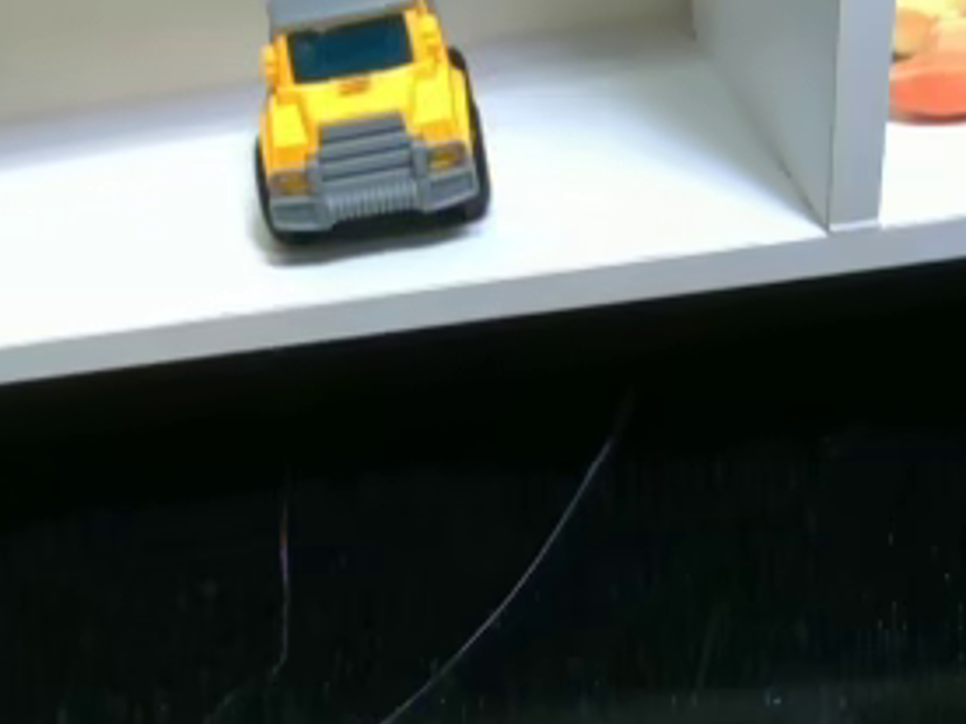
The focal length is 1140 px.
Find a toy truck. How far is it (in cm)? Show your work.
Position in the image: (372, 141)
Opposite edges: (267, 91), (465, 66)
Size in pixels = sqrt((465 - 267)^2 + (91 - 66)^2) = 200 px
Actual size ≈ 5.5 cm
Depth = focal length * actual size / size in pixels = 1140 * 5.5 / 200 = 31.4 cm
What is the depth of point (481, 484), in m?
0.37
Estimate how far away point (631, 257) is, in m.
0.29
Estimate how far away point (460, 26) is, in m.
0.44
